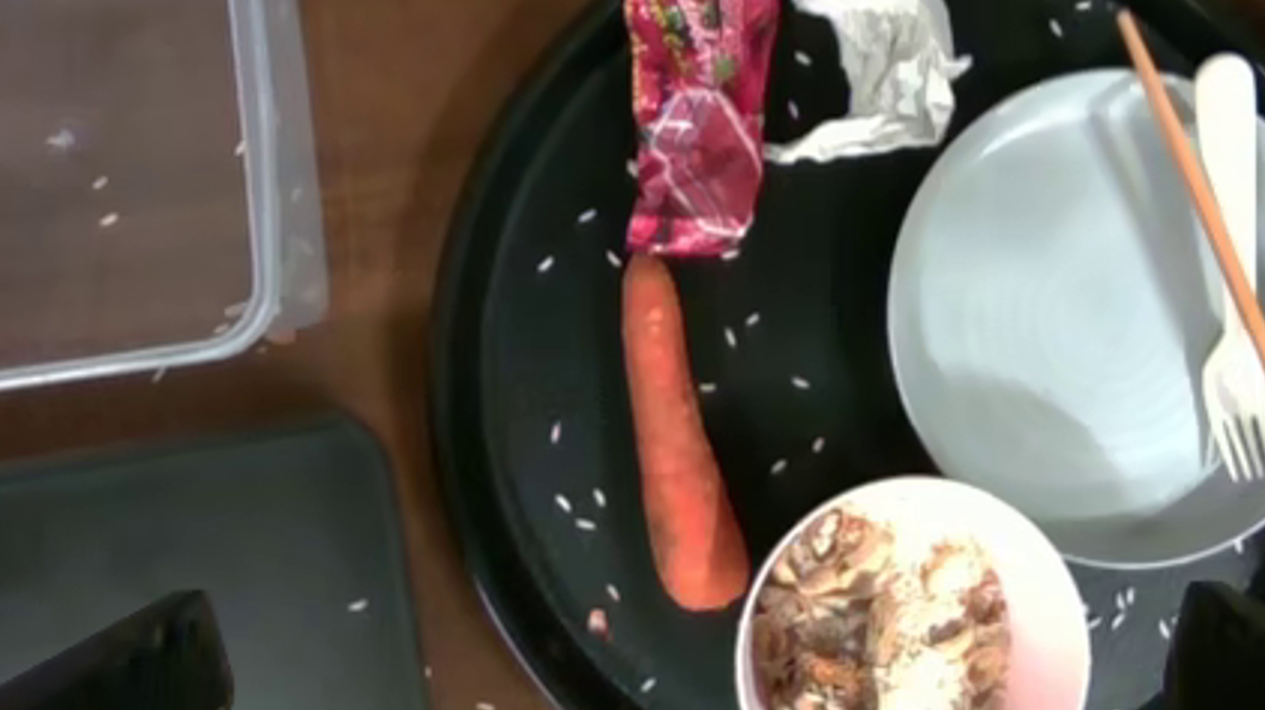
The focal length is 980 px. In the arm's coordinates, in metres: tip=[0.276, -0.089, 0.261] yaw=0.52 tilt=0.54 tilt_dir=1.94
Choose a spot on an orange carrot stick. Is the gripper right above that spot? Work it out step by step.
Orange carrot stick: pixel (681, 429)
Where the gripper would land: (636, 447)
Offset right in the image ≈ 0.016 m
Offset up in the image ≈ 0.007 m
Image right, in the arm's axes = (cos(yaw), sin(yaw)) = (cos(0.52), sin(0.52)) = (0.868, 0.497)
Image up, in the arm's axes = (-sin(yaw), cos(yaw)) = (-0.497, 0.868)
Move = offset right × image right + offset up × image up = 0.016 × (0.868, 0.497) + 0.007 × (-0.497, 0.868) = (0.010, 0.014) m
Target = tip + move = (0.276, -0.089) + (0.010, 0.014) = (0.286, -0.075) m
Distance to move = √(0.010² + 0.014²) = 0.017 m
Lined up (within 0.02 m)? 0.017 < 0.02, so yes
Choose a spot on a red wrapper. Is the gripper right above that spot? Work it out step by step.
Red wrapper: pixel (699, 88)
Where the gripper would land: (636, 447)
Offset right in the image ≈ 0.021 m
Offset up in the image ≈ 0.132 m
Image right, in the arm's axes = (cos(yaw), sin(yaw)) = (cos(0.52), sin(0.52)) = (0.868, 0.497)
Image up, in the arm's axes = (-sin(yaw), cos(yaw)) = (-0.497, 0.868)
Move = offset right × image right + offset up × image up = 0.021 × (0.868, 0.497) + 0.132 × (-0.497, 0.868) = (-0.047, 0.125) m
Target = tip + move = (0.276, -0.089) + (-0.047, 0.125) = (0.229, 0.036) m
Distance to move = √((-0.047)² + 0.125²) = 0.134 m
Lined up (within 0.02 m)? 0.134 ≥ 0.02, so no
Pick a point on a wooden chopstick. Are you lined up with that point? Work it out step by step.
Wooden chopstick: pixel (1245, 295)
Where the gripper would land: (636, 447)
Offset right in the image ≈ 0.225 m
Offset up in the image ≈ 0.058 m
Image right, in the arm's axes = (cos(yaw), sin(yaw)) = (cos(0.52), sin(0.52)) = (0.868, 0.497)
Image up, in the arm's axes = (-sin(yaw), cos(yaw)) = (-0.497, 0.868)
Move = offset right × image right + offset up × image up = 0.225 × (0.868, 0.497) + 0.058 × (-0.497, 0.868) = (0.166, 0.162) m
Target = tip + move = (0.276, -0.089) + (0.166, 0.162) = (0.442, 0.073) m
Distance to move = √(0.166² + 0.162²) = 0.232 m
Lined up (within 0.02 m)? 0.232 ≥ 0.02, so no
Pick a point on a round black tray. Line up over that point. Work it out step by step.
Round black tray: pixel (511, 357)
Where the gripper would land: (636, 447)
Offset right in the image ≈ -0.047 m
Offset up in the image ≈ 0.031 m
Image right, in the arm's axes = (cos(yaw), sin(yaw)) = (cos(0.52), sin(0.52)) = (0.868, 0.497)
Image up, in the arm's axes = (-sin(yaw), cos(yaw)) = (-0.497, 0.868)
Move = offset right × image right + offset up × image up = -0.047 × (0.868, 0.497) + 0.031 × (-0.497, 0.868) = (-0.056, 0.004) m
Target = tip + move = (0.276, -0.089) + (-0.056, 0.004) = (0.220, -0.085) m
Distance to move = √((-0.056)² + 0.004²) = 0.056 m
Already lined up (within 0.02 m)? 0.056 ≥ 0.02, so no
